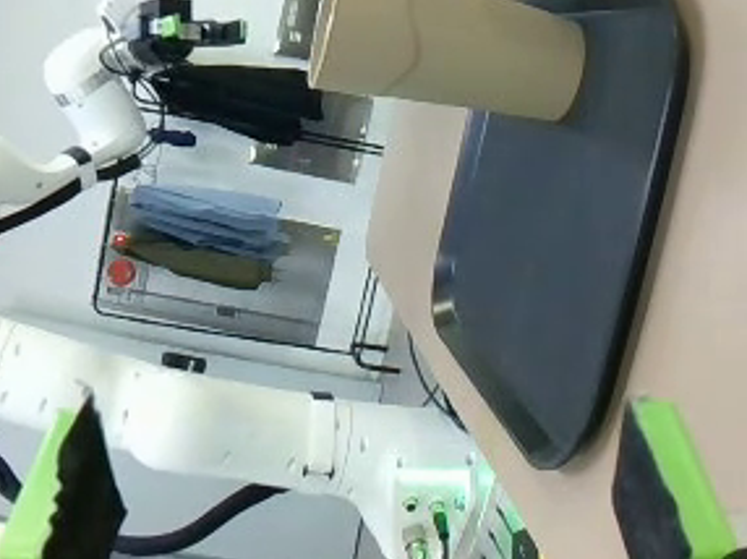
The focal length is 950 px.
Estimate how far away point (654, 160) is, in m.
0.423
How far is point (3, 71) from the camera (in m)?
4.159
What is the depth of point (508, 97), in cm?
56.2
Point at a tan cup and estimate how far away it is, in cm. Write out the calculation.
Pixel: (400, 32)
Edges: (317, 18), (583, 58)
Size in the image = sqrt((583 - 317)^2 + (58 - 18)^2) = 269 px
Actual size ≈ 16.1 cm
Distance from the camera = focal length * actual size / size in the image = 950 * 16.1 / 269 = 56.9 cm
